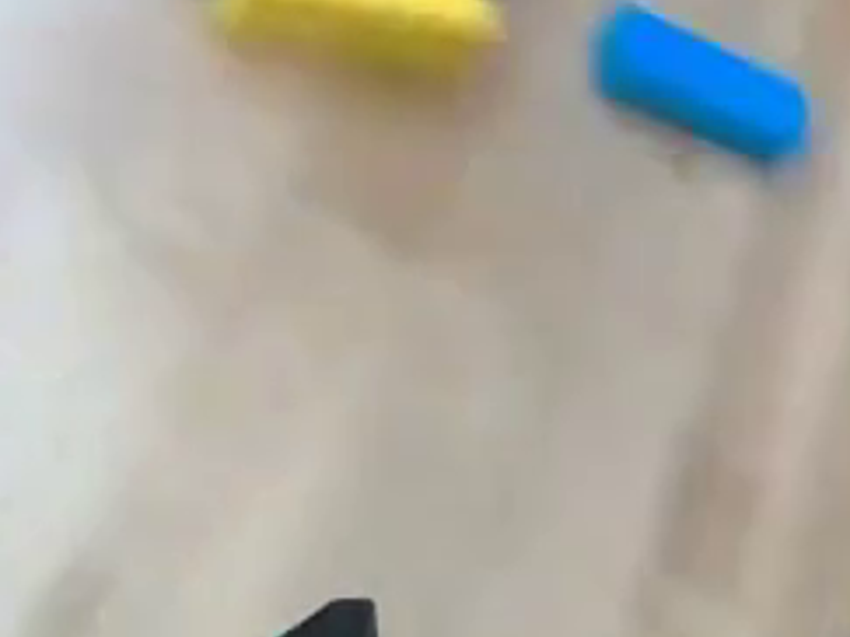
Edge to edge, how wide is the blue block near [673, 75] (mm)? Around 29 mm.
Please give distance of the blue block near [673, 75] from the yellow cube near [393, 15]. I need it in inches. Around 4.0 in.
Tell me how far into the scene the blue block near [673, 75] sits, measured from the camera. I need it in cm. Around 35.5 cm.
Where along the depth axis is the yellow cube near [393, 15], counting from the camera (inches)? Around 11.8 in.
